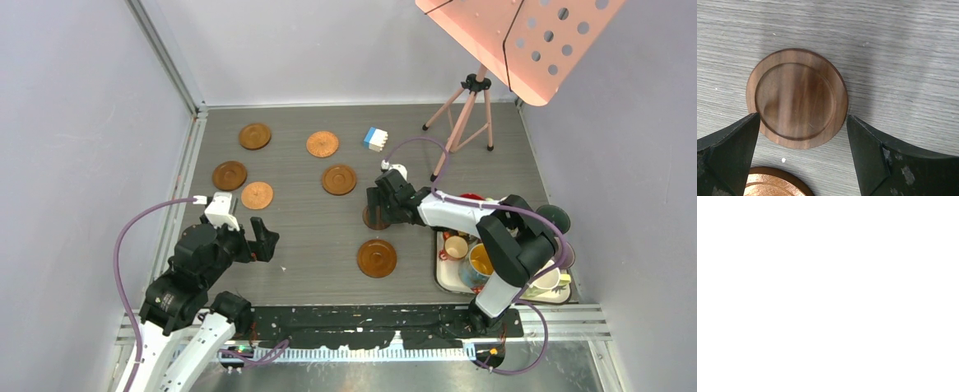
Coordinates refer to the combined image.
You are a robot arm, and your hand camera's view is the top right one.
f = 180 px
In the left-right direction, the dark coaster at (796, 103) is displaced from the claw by 0.4 cm left.
